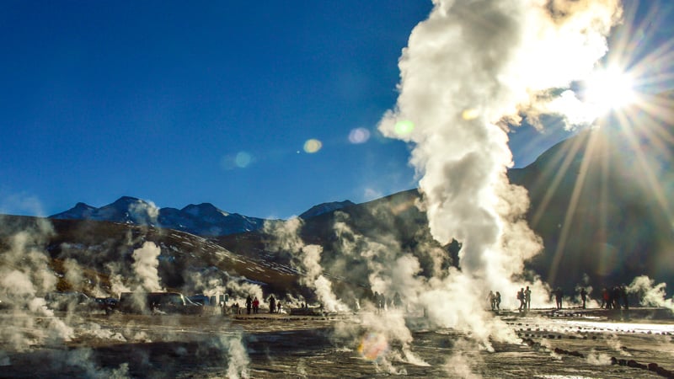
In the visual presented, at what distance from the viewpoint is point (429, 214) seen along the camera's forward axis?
43094 millimetres

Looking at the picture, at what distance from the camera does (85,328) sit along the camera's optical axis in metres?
21.7

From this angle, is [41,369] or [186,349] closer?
[41,369]

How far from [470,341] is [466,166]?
1833 cm

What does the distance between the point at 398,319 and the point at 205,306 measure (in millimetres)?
26606

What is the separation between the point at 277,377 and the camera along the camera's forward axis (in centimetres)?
1033

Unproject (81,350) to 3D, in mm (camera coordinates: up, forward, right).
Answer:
(-3925, 13641, -6221)

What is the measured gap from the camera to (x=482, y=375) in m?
10.8

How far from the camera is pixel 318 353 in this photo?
15578mm

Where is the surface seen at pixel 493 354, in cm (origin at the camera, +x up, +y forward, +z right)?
(-434, 1469, 409)

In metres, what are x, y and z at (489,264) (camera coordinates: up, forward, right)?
(-4.87, 36.66, 10.00)

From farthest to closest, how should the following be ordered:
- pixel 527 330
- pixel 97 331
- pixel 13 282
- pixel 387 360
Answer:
pixel 13 282 > pixel 527 330 > pixel 97 331 > pixel 387 360

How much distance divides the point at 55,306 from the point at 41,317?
21.5m

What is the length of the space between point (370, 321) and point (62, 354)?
77.5ft

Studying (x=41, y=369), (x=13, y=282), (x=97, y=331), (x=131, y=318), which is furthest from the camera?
(x=13, y=282)

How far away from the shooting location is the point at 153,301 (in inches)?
2200

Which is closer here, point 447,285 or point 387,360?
point 387,360

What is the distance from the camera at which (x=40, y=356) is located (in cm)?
1198

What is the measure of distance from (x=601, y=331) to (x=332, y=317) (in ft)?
86.5

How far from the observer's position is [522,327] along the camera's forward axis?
27.5 m

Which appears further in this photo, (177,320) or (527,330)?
(177,320)

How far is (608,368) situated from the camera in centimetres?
1205

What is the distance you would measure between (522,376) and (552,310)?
4606cm
